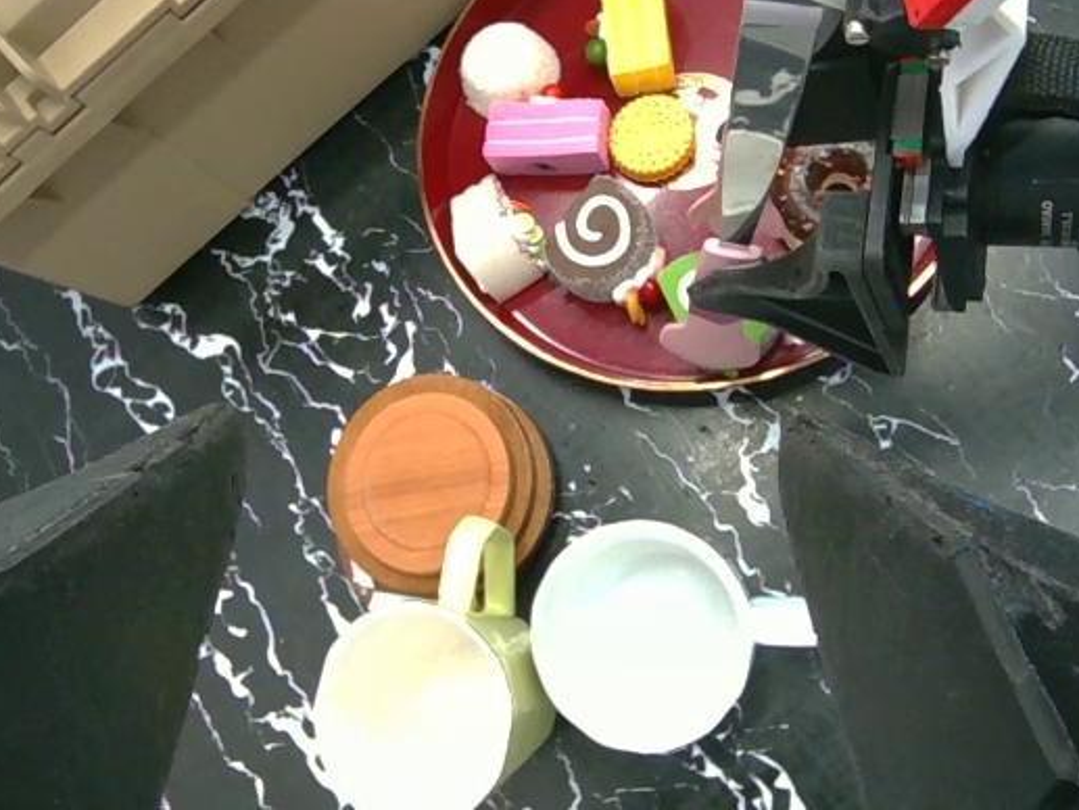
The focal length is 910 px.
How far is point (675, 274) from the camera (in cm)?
44.4
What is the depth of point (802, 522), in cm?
13.6
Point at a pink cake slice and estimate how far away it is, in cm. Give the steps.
Pixel: (547, 132)
Opposite edges: (485, 137), (606, 137)
Apparent size = 606 - 485 = 121 px
Physical size ~ 6.7 cm
Depth = focal length * physical size / apparent size = 910 * 6.7 / 121 = 50.4 cm
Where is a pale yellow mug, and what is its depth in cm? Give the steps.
Pixel: (430, 715)
Opposite edges: (374, 611), (519, 765)
Apparent size = sqrt((519 - 374)**2 + (765 - 611)**2) = 212 px
Physical size ~ 8.1 cm
Depth = focal length * physical size / apparent size = 910 * 8.1 / 212 = 34.8 cm
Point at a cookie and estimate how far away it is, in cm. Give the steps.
Pixel: (652, 143)
Opposite edges: (610, 138), (693, 138)
Apparent size = 693 - 610 = 83 px
Physical size ~ 4.5 cm
Depth = focal length * physical size / apparent size = 910 * 4.5 / 83 = 49.3 cm
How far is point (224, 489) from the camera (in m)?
0.140
